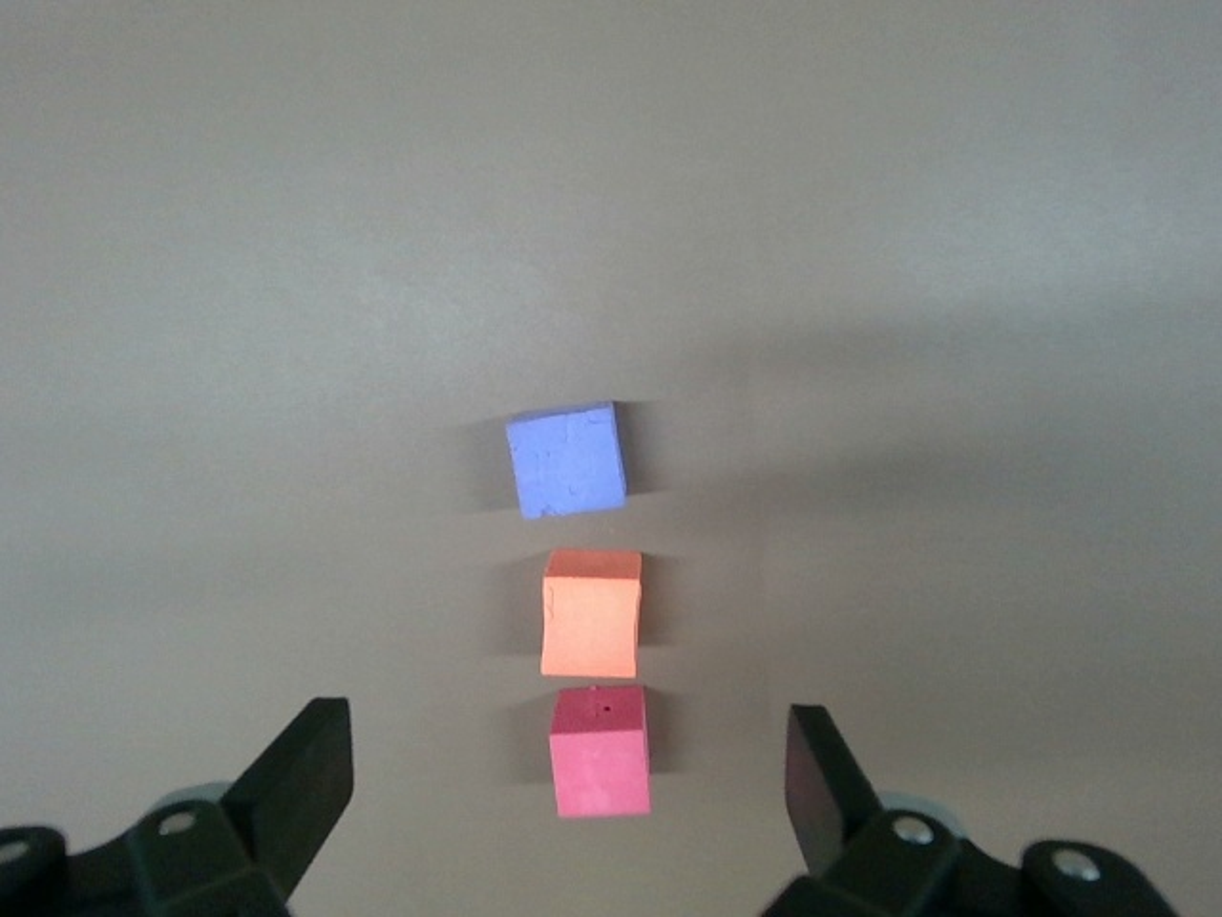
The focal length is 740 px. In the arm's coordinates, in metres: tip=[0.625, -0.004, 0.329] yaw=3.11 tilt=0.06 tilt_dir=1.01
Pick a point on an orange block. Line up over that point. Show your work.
Orange block: pixel (592, 587)
Going straight down, the gripper lands at: (613, 508)
Gap right in the picture ≈ -0.013 m
Gap up in the picture ≈ -0.048 m
Picture right, in the arm's axes = (cos(yaw), sin(yaw)) = (cos(3.11), sin(3.11)) = (-1.000, 0.032)
Picture up, in the arm's axes = (-sin(yaw), cos(yaw)) = (-0.032, -1.000)
Move = gap right · picture right + gap up · picture up = -0.013 · (-1.000, 0.032) + (-0.048) · (-0.032, -1.000) = (0.015, 0.048) m
New position = tip + move = (0.625, -0.004) + (0.015, 0.048) = (0.640, 0.044) m
Distance to move = √(0.015² + 0.048²) = 0.050 m
Lined up before the move (within 0.02 m)? 0.050 ≥ 0.02, so no
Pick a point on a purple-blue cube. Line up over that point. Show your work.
Purple-blue cube: pixel (566, 449)
Going straight down, the gripper lands at: (613, 508)
Gap right in the picture ≈ -0.026 m
Gap up in the picture ≈ 0.036 m
Picture right, in the arm's axes = (cos(yaw), sin(yaw)) = (cos(3.11), sin(3.11)) = (-1.000, 0.032)
Picture up, in the arm's axes = (-sin(yaw), cos(yaw)) = (-0.032, -1.000)
Move = gap right · picture right + gap up · picture up = -0.026 · (-1.000, 0.032) + 0.036 · (-0.032, -1.000) = (0.025, -0.037) m
New position = tip + move = (0.625, -0.004) + (0.025, -0.037) = (0.650, -0.041) m
Distance to move = √(0.025² + (-0.037)²) = 0.045 m
Lined up before the move (within 0.02 m)? 0.045 ≥ 0.02, so no
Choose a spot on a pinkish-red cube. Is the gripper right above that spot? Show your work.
Pinkish-red cube: pixel (600, 744)
Going straight down, the gripper lands at: (613, 508)
Gap right in the picture ≈ -0.011 m
Gap up in the picture ≈ -0.152 m
Picture right, in the arm's axes = (cos(yaw), sin(yaw)) = (cos(3.11), sin(3.11)) = (-1.000, 0.032)
Picture up, in the arm's axes = (-sin(yaw), cos(yaw)) = (-0.032, -1.000)
Move = gap right · picture right + gap up · picture up = -0.011 · (-1.000, 0.032) + (-0.152) · (-0.032, -1.000) = (0.016, 0.152) m
New position = tip + move = (0.625, -0.004) + (0.016, 0.152) = (0.641, 0.148) m
Distance to move = √(0.016² + 0.152²) = 0.153 m
Lined up (within 0.02 m)? 0.153 ≥ 0.02, so no
